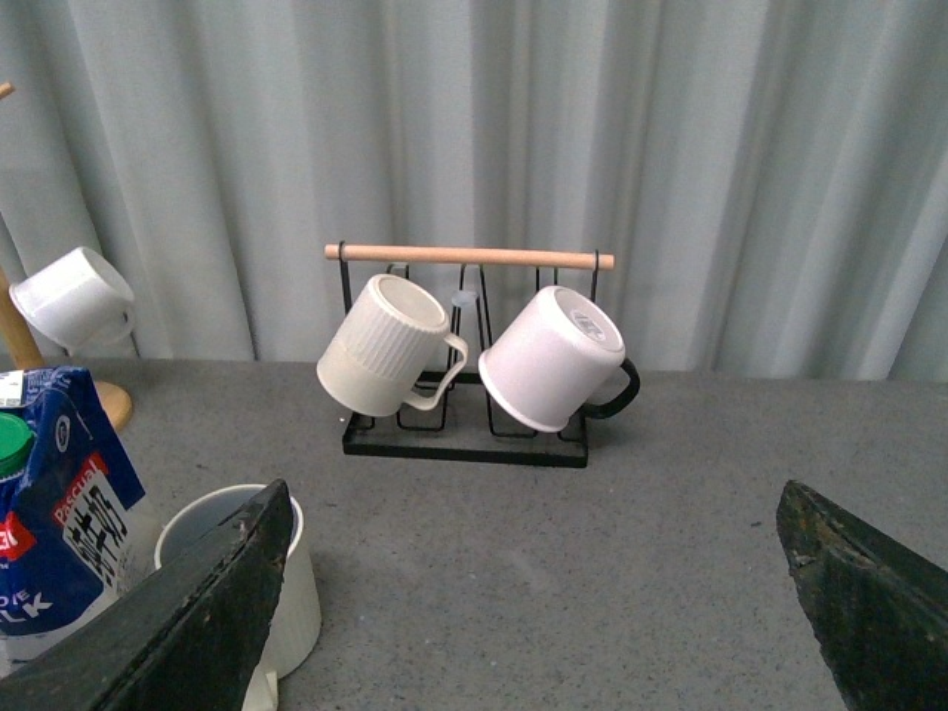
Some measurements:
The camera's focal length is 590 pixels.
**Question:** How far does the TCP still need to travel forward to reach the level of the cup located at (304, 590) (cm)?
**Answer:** 16.4 centimeters

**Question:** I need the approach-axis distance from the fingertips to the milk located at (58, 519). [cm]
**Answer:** 11.2 centimeters

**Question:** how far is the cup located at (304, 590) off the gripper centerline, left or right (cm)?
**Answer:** 11.2 centimeters left

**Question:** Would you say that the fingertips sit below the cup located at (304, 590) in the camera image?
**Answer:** no

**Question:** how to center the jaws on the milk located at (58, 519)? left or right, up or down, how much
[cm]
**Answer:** 19.2 centimeters left, then 11.9 centimeters down

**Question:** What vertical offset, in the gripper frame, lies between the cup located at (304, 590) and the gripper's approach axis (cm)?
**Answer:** 23.0 centimeters down

